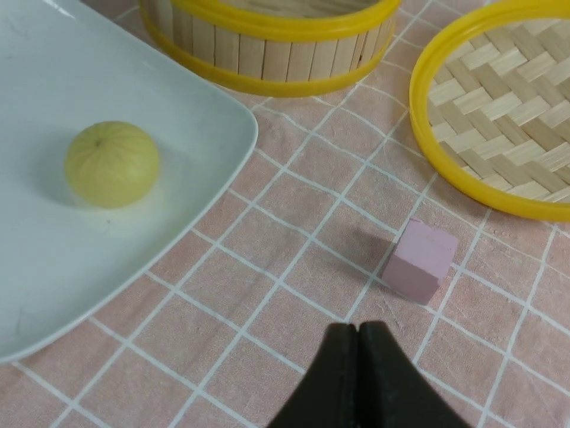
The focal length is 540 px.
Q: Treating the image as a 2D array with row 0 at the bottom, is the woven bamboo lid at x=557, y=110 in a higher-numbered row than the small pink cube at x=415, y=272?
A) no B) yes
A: B
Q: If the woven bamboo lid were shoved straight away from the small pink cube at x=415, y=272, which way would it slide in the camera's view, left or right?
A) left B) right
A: B
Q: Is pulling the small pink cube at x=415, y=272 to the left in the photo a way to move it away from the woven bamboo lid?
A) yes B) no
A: A
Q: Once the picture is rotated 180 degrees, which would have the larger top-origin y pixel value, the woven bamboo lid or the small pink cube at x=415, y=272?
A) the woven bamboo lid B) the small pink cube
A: A
